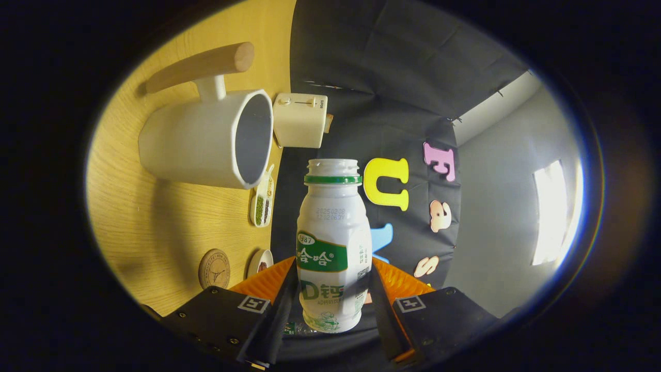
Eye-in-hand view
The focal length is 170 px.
- Now find how far the small dish seen at (x=263, y=199) is from the white cup seen at (x=206, y=139). (in mm) Digits only.
= 407
- Estimate the distance that separates the round wooden coaster seen at (x=214, y=268) and point (x=337, y=279). (in mm) Digits only.
= 233
- Which sits closer to the camera, point (x=323, y=111) or point (x=427, y=107), in this frame?
= point (x=323, y=111)
- Estimate the distance from the camera to the white cup seen at (x=206, y=139). (in mm) Digits only.
= 86
